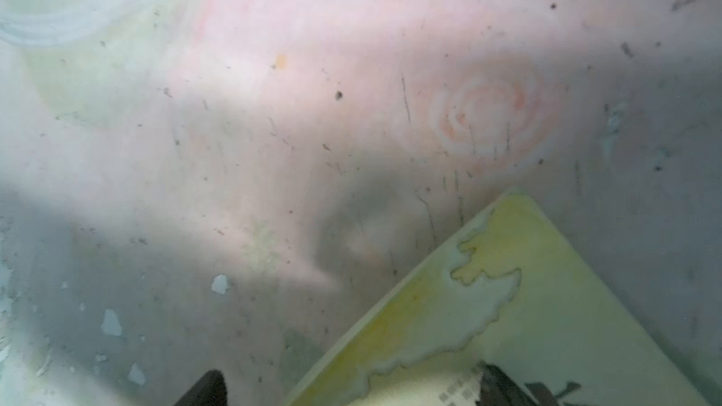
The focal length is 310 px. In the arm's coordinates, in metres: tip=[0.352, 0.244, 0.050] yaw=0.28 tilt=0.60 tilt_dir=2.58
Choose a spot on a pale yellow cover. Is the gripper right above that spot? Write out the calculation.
Pale yellow cover: at (505, 301)
Spot straight below the gripper: (378, 336)
Offset right in the picture ≈ 0.045 m
Offset up in the picture ≈ 0.022 m
Picture right, in the arm's axes = (cos(yaw), sin(yaw)) = (cos(0.28), sin(0.28)) = (0.961, 0.276)
Picture up, in the arm's axes = (-sin(yaw), cos(yaw)) = (-0.276, 0.961)
Move = offset right × picture right + offset up × picture up = 0.045 × (0.961, 0.276) + 0.022 × (-0.276, 0.961) = (0.037, 0.034) m
Goal = tip + move = (0.352, 0.244) + (0.037, 0.034) = (0.389, 0.278) m
Distance to move = √(0.037² + 0.034²) = 0.050 m
Lined up (within 0.02 m)? 0.050 ≥ 0.02, so no
